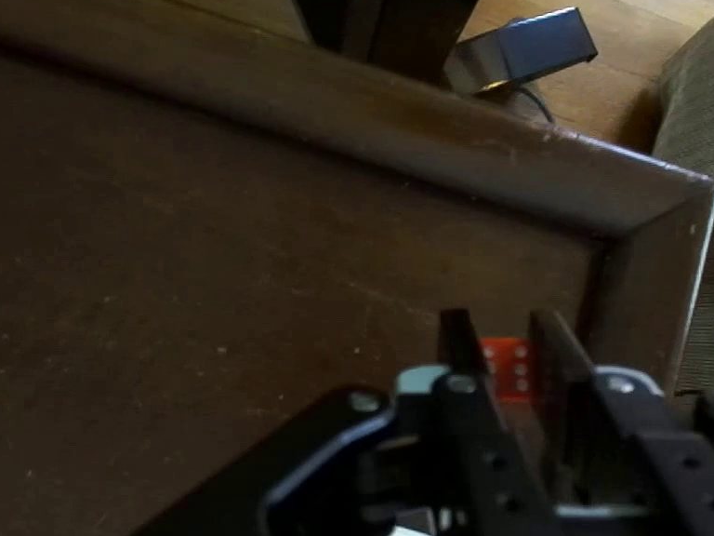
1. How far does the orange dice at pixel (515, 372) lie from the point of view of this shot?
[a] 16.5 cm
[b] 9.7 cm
a
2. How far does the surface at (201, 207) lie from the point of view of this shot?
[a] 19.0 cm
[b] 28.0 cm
b
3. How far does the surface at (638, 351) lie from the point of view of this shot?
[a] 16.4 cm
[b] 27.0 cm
b
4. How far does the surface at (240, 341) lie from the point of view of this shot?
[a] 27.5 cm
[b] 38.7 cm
a
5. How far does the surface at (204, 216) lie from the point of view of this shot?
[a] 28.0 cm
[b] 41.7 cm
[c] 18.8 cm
a
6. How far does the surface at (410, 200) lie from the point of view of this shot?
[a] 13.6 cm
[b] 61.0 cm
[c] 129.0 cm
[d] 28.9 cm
d
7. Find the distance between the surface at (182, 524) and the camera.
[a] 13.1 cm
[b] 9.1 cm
b
